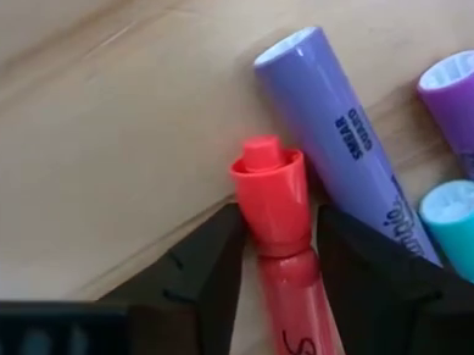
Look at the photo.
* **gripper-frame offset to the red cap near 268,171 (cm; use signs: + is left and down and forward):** [+0, -2, -1]
